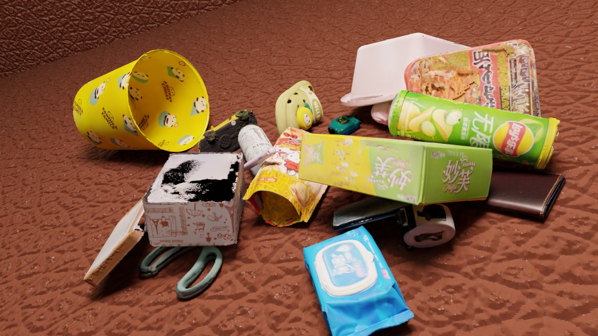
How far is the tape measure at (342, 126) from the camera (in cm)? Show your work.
Endpoints: (329, 123), (360, 126)
True size ≈ 6.0 cm
Apparent size = √((360 - 329)² + (126 - 123)²) = 31 px
Focal length ≈ 430 px
Depth = focal length · true size / apparent size = 430 · 6.0 / 31 = 83.2 cm
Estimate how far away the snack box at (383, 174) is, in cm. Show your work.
Endpoints: (299, 162), (490, 179)
True size ≈ 26.1 cm
Apparent size = √((490 - 299)² + (179 - 162)²) = 192 px
Depth = focal length · true size / apparent size = 430 · 26.1 / 192 = 58.5 cm
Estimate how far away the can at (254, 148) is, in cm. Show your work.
Endpoints: (243, 127), (260, 167)
True size ≈ 8.5 cm
Apparent size = √((260 - 243)² + (167 - 127)²) = 43 px
Depth = focal length · true size / apparent size = 430 · 8.5 / 43 = 85.0 cm
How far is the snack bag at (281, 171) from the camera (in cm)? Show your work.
Endpoints: (308, 132), (258, 213)
True size ≈ 16.0 cm
Apparent size = √((308 - 258)² + (213 - 132)²) = 95 px
Depth = focal length · true size / apparent size = 430 · 16.0 / 95 = 72.4 cm
